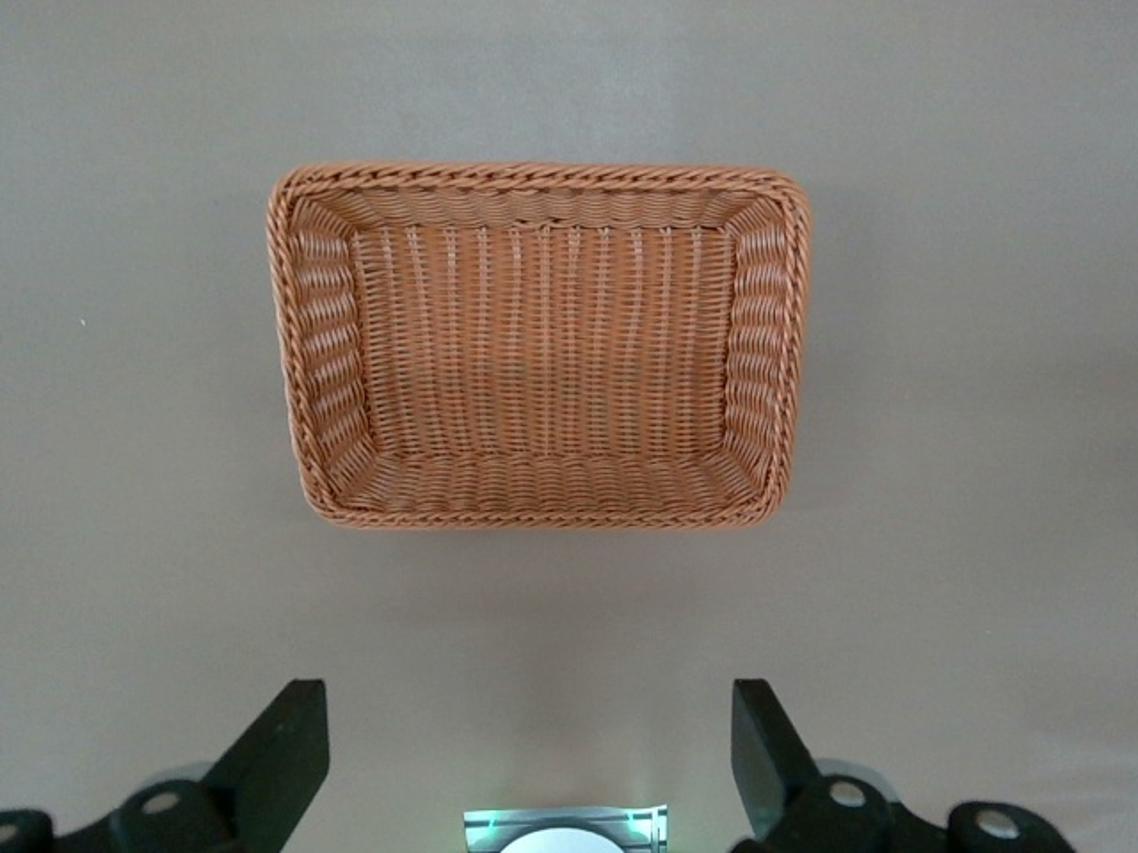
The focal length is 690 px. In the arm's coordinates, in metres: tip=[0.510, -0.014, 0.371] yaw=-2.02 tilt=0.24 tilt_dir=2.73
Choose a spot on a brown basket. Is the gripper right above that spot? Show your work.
Brown basket: pixel (536, 345)
Spot straight below the gripper: (555, 356)
Offset right in the image: about -0.014 m
Offset up in the image: about 0.009 m
Image right, in the arm's axes = (cos(yaw), sin(yaw)) = (cos(-2.02), sin(-2.02)) = (-0.434, -0.901)
Image up, in the arm's axes = (-sin(yaw), cos(yaw)) = (0.901, -0.434)
Move = offset right * image right + offset up * image up = -0.014 * (-0.434, -0.901) + 0.009 * (0.901, -0.434) = (0.014, 0.009) m
New position = tip + move = (0.510, -0.014) + (0.014, 0.009) = (0.524, -0.005) m
Length of the move = sqrt(0.014^2 + 0.009^2) = 0.017 m
Lined up (within 0.02 m)? 0.017 < 0.02, so yes
